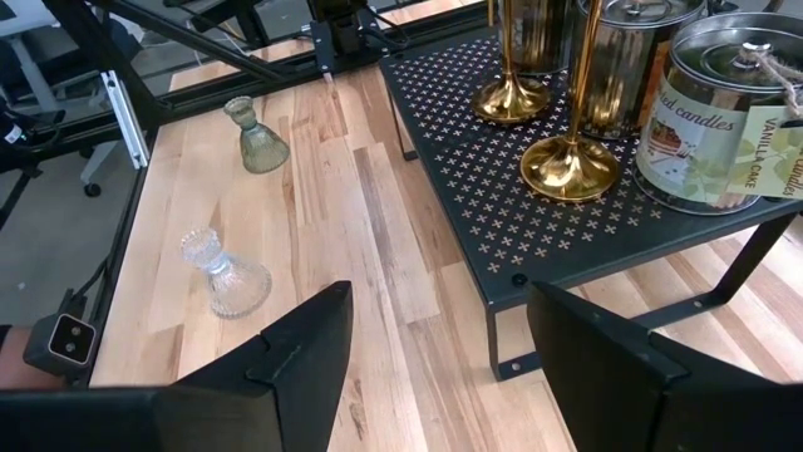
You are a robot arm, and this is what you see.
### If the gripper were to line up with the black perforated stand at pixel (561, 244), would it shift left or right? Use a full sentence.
To grasp the black perforated stand at pixel (561, 244), the jaws have to slide right.

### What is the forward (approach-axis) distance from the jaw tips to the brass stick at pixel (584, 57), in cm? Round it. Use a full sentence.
Moving straight along its axis, the tool tip reaches the level of the brass stick at pixel (584, 57) after 16cm.

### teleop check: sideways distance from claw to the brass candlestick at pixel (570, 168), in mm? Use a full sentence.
Measured left/right from the fingertips, the brass candlestick at pixel (570, 168) sits 100mm right.

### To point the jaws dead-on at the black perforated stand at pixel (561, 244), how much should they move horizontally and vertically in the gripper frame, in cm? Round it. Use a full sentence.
Aligning the claw with the black perforated stand at pixel (561, 244) in gripper coordinates takes 9cm right and 4cm down.

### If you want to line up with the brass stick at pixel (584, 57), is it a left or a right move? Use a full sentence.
The brass stick at pixel (584, 57) is positioned to the gripper's right.

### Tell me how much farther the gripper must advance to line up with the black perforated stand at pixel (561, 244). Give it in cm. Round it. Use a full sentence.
Projected onto the approach axis, the distance from the fingertips to the black perforated stand at pixel (561, 244) comes to 14cm.

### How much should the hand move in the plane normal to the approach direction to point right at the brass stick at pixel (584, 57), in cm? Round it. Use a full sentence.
To center the brass stick at pixel (584, 57) on the tool axis, the gripper moves 9cm right and 7cm up.

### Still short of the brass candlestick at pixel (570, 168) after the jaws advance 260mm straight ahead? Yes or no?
no

